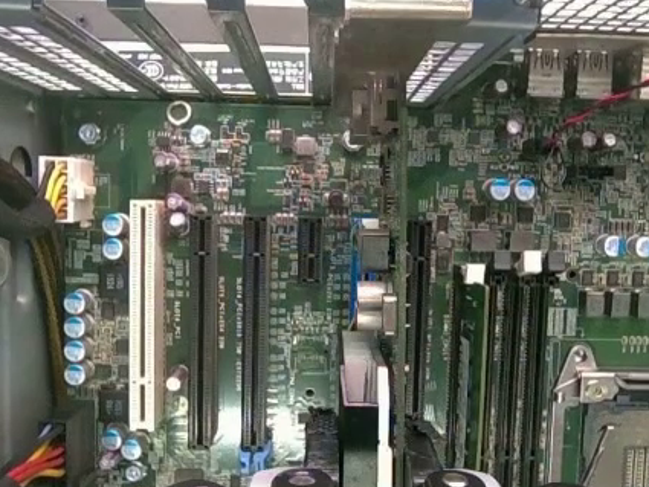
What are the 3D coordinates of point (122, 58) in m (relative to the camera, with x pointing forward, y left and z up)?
(0.170, 0.057, 0.052)

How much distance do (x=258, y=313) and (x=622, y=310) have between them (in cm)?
14.1

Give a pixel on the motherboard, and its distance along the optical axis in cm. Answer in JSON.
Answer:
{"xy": [280, 177], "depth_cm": 23.2}

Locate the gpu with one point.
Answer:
[365,393]

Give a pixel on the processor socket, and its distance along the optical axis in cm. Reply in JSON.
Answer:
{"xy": [637, 445], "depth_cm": 23.8}

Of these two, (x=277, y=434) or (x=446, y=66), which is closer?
(x=446, y=66)

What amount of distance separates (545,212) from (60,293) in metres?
0.190

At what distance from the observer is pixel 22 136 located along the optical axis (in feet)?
0.704

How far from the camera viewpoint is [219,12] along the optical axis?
125 mm

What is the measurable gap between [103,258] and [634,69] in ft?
0.675

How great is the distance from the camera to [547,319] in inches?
9.17

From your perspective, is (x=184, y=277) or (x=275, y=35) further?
(x=184, y=277)

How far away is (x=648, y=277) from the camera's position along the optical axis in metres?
0.235

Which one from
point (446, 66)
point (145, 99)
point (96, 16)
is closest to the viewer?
point (96, 16)

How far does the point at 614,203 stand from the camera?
233 mm

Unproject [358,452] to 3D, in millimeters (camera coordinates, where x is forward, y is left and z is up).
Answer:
(129, -7, -45)

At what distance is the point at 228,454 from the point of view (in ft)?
0.782

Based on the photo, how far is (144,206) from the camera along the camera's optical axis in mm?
221

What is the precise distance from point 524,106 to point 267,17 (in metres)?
0.133

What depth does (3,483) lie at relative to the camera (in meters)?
0.187
